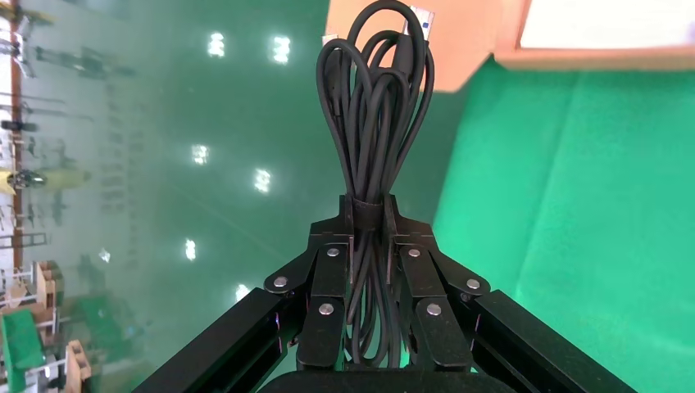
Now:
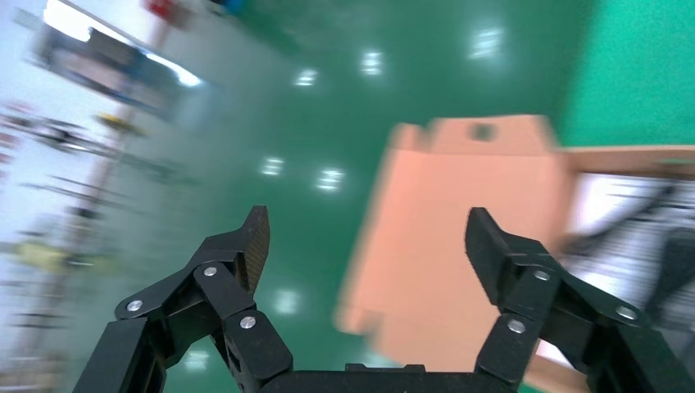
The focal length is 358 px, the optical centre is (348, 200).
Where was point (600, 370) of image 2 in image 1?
on the gripper
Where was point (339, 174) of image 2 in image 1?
out of view
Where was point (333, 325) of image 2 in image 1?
hidden
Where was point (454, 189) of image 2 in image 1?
out of view
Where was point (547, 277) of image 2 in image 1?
on the gripper
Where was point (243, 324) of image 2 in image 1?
on the gripper
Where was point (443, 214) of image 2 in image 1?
out of view
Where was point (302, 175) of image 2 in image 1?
out of view
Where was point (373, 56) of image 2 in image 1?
out of view
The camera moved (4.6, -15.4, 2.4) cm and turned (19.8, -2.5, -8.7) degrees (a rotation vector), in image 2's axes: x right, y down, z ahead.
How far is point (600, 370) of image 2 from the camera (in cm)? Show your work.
Match in image 1: it moves with the camera, so can't triangulate
Depth: about 9.7 cm
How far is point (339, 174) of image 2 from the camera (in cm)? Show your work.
Match in image 1: out of view, so can't triangulate
Depth: about 61.2 cm
